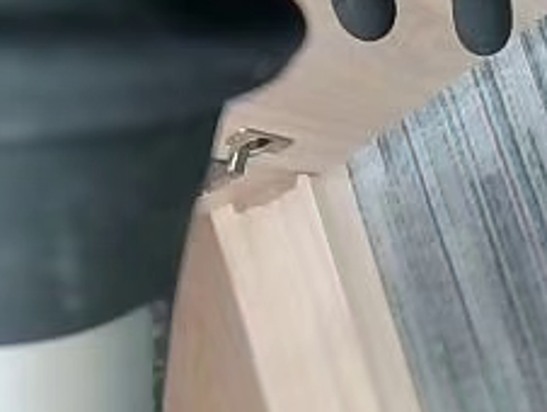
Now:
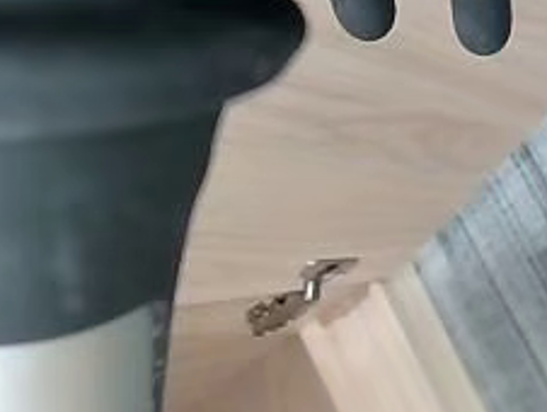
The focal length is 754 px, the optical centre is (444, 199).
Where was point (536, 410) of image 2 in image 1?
[447, 339]
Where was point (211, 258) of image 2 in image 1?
hidden
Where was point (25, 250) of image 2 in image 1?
on the gripper
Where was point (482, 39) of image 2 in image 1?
on the gripper
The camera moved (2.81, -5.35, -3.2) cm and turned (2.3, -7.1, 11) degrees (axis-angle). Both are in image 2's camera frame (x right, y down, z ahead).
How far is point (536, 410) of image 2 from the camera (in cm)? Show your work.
Same point in image 1: (447, 339)
Lens distortion: small
Corrected for the turn = (447, 339) rotated by (-2.3, 7.1, -11) degrees = (571, 360)
Parallax in y = 360 - 410 = -50 px
Pixels from centre = 360 - 199 = 161 px
Depth = (focal length · move down - pixels from centre · move ahead) / parallax = (754 · (-5.35) - 161 · (-3.2)) / (-50) = (-4033.9 - (-515.2)) / (-50) = -3518.7 / (-50) = 70.4 cm
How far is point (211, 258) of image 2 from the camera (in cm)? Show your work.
Same point in image 1: hidden, so can't triangulate
Depth ≈ 47.9 cm
